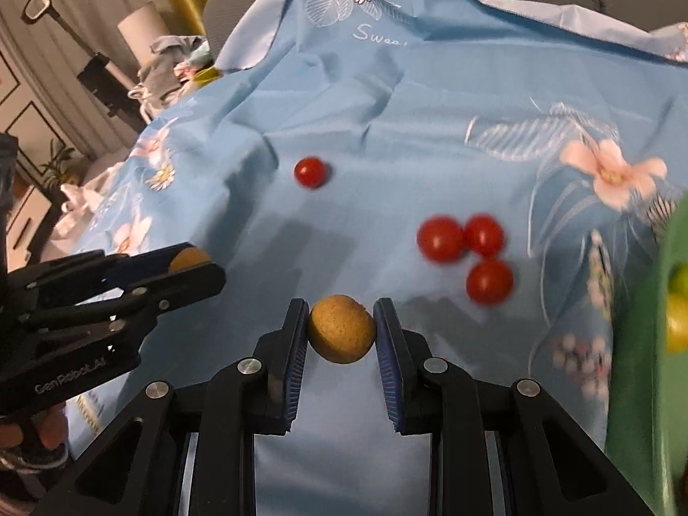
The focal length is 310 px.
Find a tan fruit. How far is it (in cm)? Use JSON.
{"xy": [342, 328], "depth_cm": 10.4}
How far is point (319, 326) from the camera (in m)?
0.107
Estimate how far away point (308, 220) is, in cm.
25.1
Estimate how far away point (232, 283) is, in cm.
23.3
